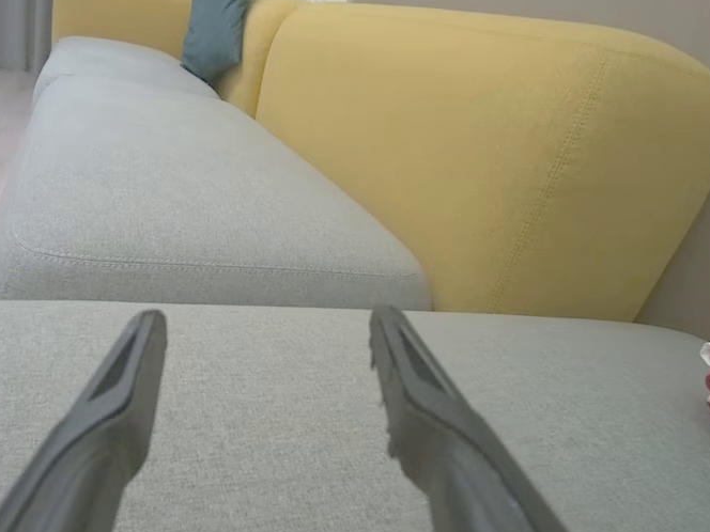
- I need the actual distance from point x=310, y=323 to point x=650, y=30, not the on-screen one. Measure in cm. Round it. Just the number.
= 81
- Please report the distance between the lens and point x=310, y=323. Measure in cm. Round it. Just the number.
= 42
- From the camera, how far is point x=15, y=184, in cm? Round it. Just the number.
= 62
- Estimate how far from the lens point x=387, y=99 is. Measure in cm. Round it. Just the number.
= 94
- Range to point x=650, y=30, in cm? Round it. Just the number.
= 91
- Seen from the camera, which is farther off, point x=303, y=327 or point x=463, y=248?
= point x=463, y=248
